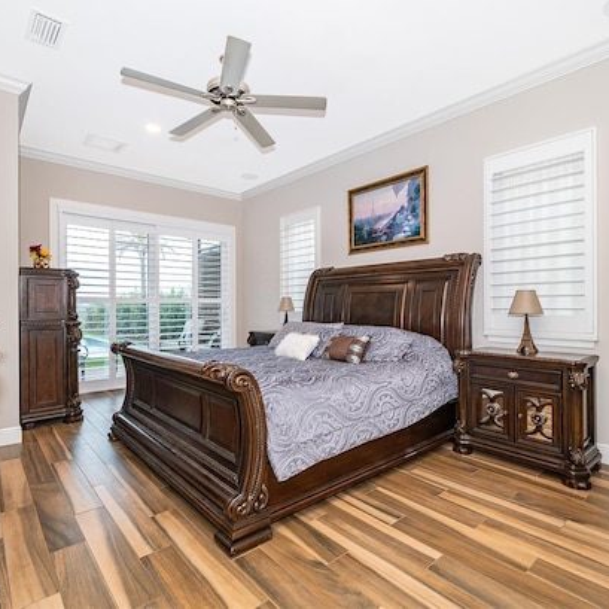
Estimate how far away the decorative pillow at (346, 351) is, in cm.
333.2
